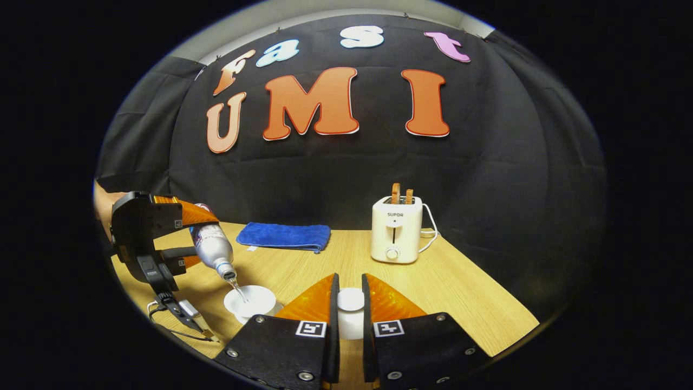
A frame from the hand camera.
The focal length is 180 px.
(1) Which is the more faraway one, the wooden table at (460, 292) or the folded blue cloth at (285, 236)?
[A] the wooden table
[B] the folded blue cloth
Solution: [B] the folded blue cloth
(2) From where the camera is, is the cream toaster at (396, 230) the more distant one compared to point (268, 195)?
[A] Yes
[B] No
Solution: [B] No
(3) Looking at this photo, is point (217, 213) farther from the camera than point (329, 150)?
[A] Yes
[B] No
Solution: [A] Yes
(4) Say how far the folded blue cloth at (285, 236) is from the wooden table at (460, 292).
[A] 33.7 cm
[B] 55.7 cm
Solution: [B] 55.7 cm
